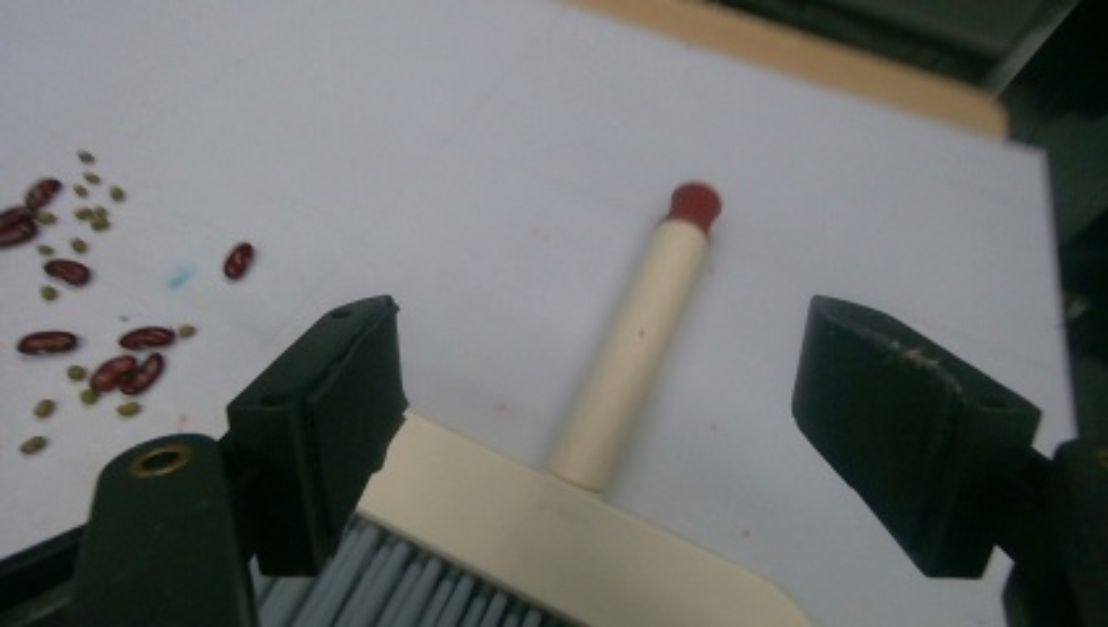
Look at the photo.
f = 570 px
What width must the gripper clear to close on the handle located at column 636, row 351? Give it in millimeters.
That'd be about 22 millimeters.
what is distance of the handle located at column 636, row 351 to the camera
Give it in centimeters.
Around 20.4 centimeters.
